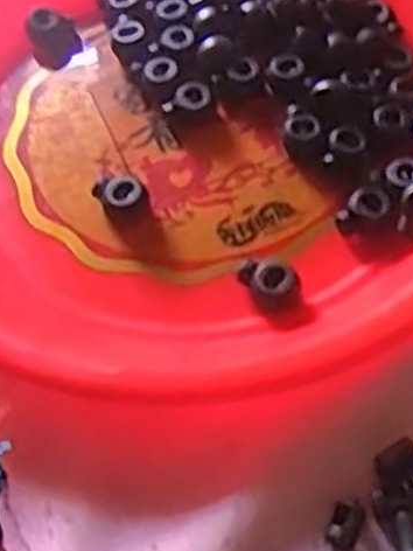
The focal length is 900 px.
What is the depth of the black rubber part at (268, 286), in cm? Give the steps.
Endpoints: (238, 278), (299, 278)
True span ≈ 2.2 cm
Span in the image = 299 − 238 = 61 px
Distance = focal length × true span ÷ span in the image = 900 × 2.2 ÷ 61 = 32.5 cm
